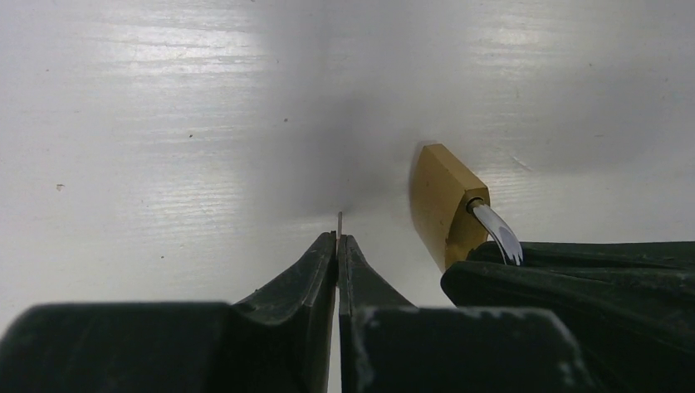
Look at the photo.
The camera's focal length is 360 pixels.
What distance is there between the spot at <408, 210> and the spot at <403, 215>? Give it in mm. No need to be exact.
Answer:
4 millimetres
What's the depth of the spot at <653, 69> in this frame?
[A] 87 millimetres
[B] 164 millimetres
Answer:
B
What depth would a depth sensor at the camera report for the spot at <408, 210>?
[A] 105 millimetres
[B] 176 millimetres
Answer:
B
From the camera's point of view, is the spot at <30, 26> more than 70 millimetres away?
[A] Yes
[B] No
Answer:
A
The spot at <671, 111> closer than 96 millimetres to the lens?
[A] No
[B] Yes
Answer:
A
Check whether the distance from the camera to the spot at <649, 153> exceeds 98 millimetres.
[A] No
[B] Yes
Answer:
B
